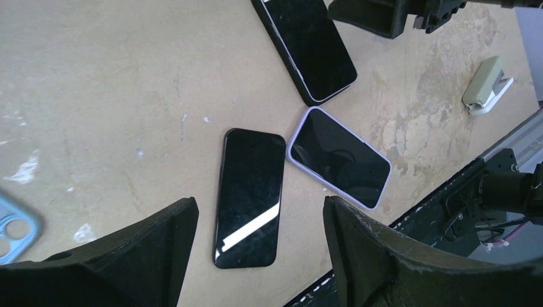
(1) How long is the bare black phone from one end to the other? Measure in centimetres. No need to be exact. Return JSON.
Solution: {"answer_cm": 14}
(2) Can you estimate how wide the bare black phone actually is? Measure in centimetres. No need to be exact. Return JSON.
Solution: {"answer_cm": 7}
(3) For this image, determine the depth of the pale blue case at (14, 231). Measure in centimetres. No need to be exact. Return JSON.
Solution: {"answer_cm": 22}
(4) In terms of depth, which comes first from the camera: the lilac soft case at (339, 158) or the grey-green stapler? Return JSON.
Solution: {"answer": "lilac soft case"}
